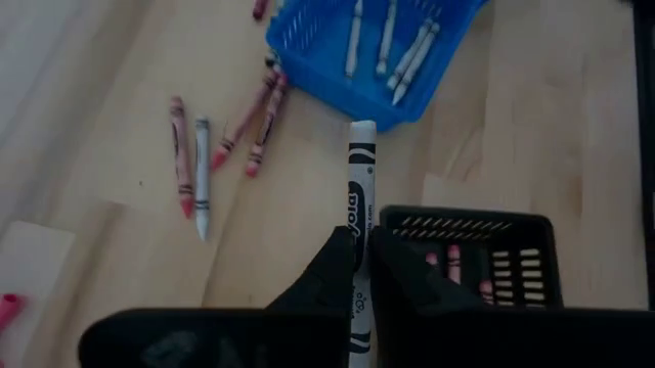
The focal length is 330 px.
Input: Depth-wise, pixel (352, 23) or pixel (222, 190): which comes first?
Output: pixel (222, 190)
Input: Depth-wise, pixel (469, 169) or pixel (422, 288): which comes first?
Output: pixel (422, 288)
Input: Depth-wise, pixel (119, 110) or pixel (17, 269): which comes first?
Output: pixel (17, 269)
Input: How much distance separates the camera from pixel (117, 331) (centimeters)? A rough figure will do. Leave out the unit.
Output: 3
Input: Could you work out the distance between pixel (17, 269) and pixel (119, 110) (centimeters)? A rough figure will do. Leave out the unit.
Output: 12
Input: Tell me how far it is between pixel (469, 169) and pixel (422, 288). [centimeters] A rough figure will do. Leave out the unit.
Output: 23
